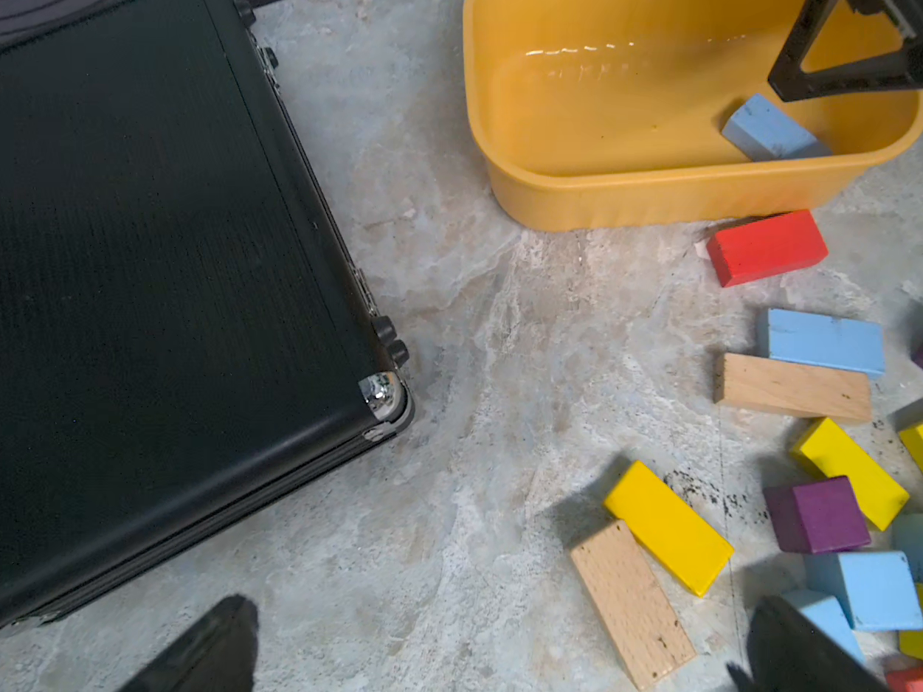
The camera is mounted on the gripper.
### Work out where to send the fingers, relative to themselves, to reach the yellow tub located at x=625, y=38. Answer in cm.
8.8 to the right, 10.2 up, 33.8 forward

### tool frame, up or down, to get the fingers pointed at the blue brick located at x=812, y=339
down

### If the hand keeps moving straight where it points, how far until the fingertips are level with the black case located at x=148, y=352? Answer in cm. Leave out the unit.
13.7

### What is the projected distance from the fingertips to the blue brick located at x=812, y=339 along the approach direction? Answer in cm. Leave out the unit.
17.9

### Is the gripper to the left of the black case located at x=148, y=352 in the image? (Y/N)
N

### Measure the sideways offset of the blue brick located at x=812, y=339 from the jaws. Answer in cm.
17.1 to the right

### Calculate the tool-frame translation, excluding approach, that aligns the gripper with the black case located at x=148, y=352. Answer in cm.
16.2 to the left, 2.3 down

